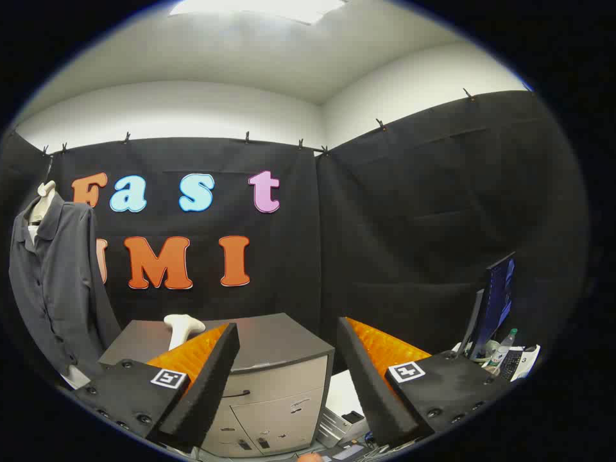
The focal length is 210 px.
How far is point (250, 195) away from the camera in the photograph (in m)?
1.24

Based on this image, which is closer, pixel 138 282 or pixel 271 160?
pixel 138 282

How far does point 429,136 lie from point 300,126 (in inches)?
55.75

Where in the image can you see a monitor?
(495, 301)

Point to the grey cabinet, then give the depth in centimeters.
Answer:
(280, 359), 39.8 centimeters

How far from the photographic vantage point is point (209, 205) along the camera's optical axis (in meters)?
1.10

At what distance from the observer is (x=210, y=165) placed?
3.654 feet

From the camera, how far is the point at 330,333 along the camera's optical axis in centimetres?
131.9

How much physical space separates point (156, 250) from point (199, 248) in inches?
10.16

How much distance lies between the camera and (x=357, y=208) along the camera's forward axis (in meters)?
1.27

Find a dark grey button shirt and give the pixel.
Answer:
[56,282]

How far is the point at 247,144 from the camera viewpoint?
4.097 feet

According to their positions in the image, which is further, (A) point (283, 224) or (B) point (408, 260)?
(A) point (283, 224)

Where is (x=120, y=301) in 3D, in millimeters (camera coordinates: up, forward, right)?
(-478, 746, -1072)

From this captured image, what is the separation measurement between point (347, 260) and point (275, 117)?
1.64m

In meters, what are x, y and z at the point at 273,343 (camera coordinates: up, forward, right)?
(-0.358, 0.486, -0.087)

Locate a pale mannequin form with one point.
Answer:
(43, 199)

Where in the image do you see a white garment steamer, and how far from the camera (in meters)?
[182, 328], 0.407 meters

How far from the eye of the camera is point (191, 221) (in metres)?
1.04

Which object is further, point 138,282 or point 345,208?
point 345,208

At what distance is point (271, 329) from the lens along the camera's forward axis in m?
0.58

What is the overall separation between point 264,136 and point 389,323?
6.172ft

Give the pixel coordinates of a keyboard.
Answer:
(514, 362)
